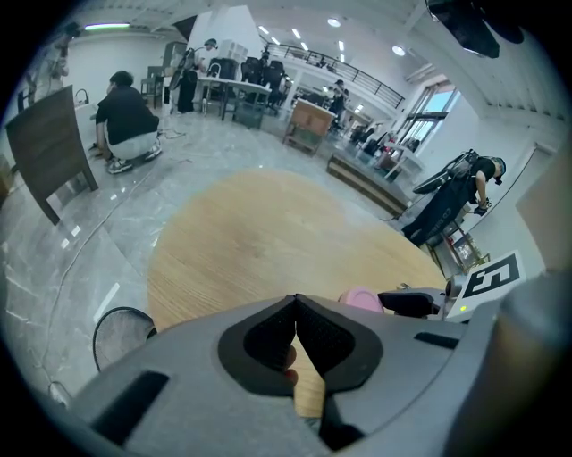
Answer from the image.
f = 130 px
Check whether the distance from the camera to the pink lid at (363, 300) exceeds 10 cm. yep
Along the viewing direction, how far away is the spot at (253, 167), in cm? about 120.0 cm
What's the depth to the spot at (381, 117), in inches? about 140.1 in
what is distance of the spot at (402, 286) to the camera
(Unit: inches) about 10.0 in
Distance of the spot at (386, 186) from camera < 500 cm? yep
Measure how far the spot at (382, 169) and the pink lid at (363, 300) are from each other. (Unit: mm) about 4130 mm
